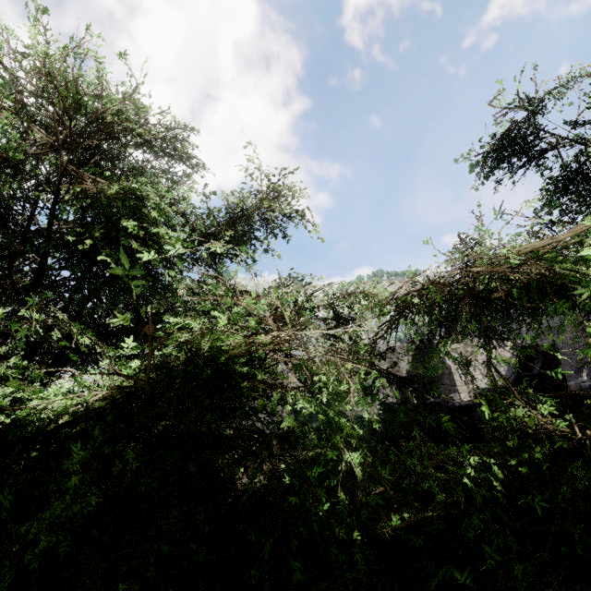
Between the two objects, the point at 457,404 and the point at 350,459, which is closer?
the point at 350,459

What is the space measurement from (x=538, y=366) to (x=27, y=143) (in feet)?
36.8

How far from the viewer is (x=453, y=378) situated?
22484 millimetres

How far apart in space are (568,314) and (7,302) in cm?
694

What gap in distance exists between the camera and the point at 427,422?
2529mm

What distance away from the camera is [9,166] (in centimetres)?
315

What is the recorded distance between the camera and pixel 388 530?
2811mm

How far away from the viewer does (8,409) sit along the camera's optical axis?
198 cm

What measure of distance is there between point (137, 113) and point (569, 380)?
32.3 metres

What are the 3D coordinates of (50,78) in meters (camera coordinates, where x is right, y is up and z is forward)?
(-2.05, 1.81, 2.47)

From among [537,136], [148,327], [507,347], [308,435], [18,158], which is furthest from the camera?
[507,347]

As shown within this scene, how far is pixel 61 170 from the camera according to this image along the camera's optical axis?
3.29 meters

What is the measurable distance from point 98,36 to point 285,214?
15.1 ft

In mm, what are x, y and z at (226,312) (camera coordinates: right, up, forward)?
(-1194, -297, 5129)

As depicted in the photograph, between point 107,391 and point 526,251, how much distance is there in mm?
3241

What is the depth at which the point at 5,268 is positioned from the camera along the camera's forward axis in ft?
13.2

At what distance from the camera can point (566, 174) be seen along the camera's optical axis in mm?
4594

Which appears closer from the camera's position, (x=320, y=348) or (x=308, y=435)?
(x=320, y=348)

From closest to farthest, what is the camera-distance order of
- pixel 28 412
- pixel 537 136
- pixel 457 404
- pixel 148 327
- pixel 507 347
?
pixel 148 327
pixel 28 412
pixel 537 136
pixel 457 404
pixel 507 347

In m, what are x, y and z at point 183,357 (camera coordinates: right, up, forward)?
(-0.91, -0.50, 2.39)

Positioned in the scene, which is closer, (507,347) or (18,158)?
(18,158)

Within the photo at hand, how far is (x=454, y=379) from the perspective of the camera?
22.4m

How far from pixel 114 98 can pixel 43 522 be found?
3.26m
